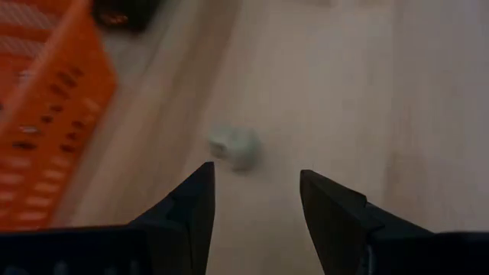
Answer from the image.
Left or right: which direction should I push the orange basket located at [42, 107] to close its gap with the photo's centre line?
Right.
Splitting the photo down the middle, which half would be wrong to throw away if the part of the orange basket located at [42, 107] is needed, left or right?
Left.
